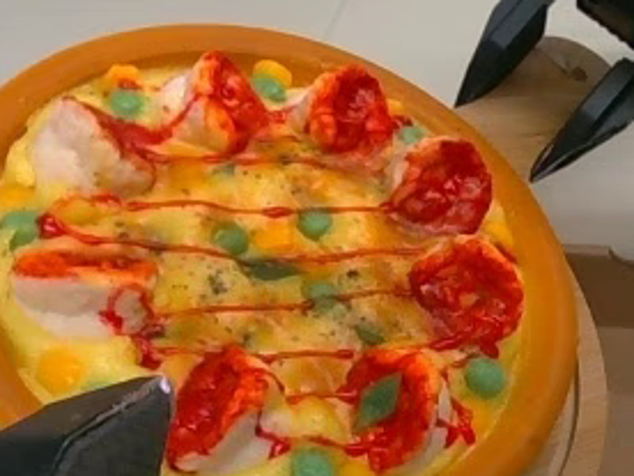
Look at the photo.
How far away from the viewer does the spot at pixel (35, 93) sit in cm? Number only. 26.4
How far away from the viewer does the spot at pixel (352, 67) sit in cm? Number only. 26.9
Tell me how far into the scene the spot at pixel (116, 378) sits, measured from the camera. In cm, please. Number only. 21.0
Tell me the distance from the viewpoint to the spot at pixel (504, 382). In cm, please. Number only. 22.5
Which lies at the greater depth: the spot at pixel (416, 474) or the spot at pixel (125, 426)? spot at pixel (416, 474)
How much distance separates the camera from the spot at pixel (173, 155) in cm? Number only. 25.3
